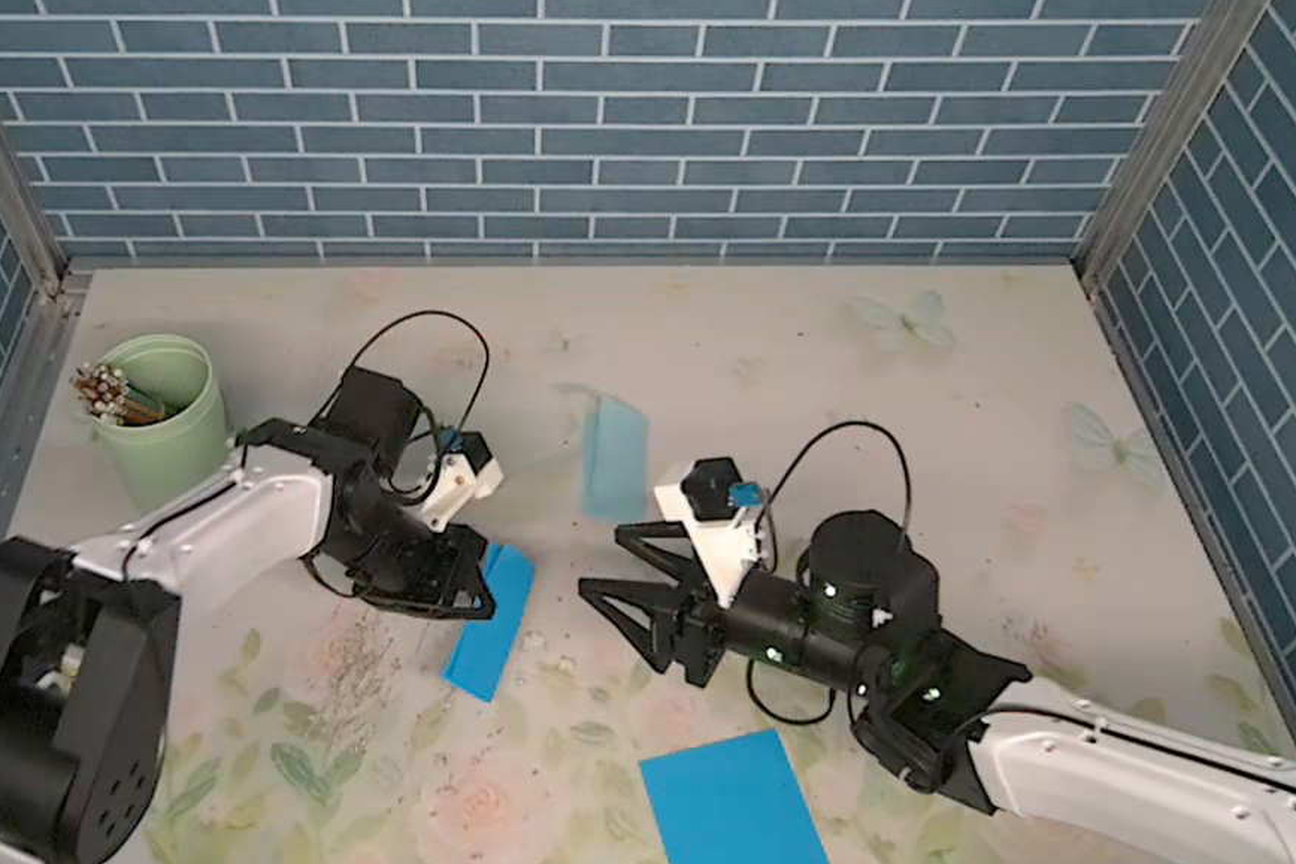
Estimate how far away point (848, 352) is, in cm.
117.8
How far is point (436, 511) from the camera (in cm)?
83.4
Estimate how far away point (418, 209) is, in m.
1.215
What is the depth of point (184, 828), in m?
0.848
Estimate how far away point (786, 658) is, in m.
0.691
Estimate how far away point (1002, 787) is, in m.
0.592
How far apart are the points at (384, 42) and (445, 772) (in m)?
0.659
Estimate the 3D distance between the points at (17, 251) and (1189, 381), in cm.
125.0
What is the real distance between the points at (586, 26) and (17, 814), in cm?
80.6
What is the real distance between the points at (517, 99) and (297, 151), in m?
0.239
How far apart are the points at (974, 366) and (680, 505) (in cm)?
59.7
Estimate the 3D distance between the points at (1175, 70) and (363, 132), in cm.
80.7
